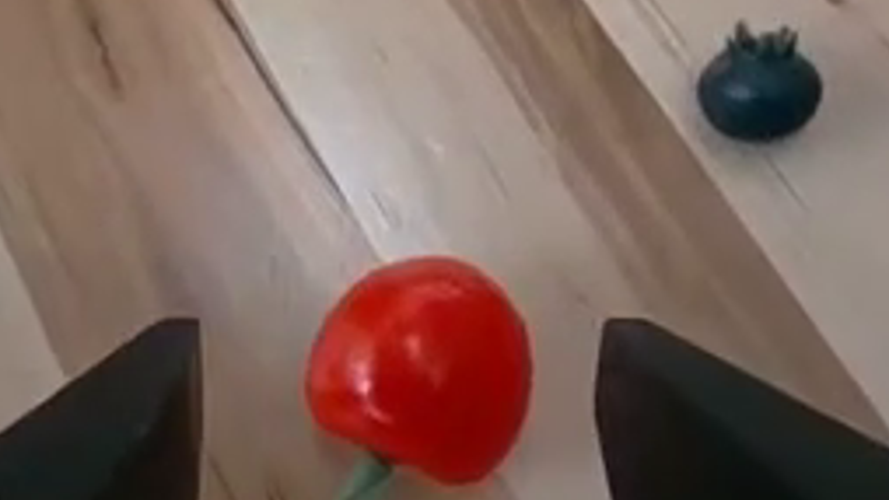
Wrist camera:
Question: Compared to the small dark berry, does the red toy cherry lie to the left or the right in this wrist-camera image?
Answer: left

Question: in the photo, does the red toy cherry have to go down or up to get to the small dark berry?
Answer: up

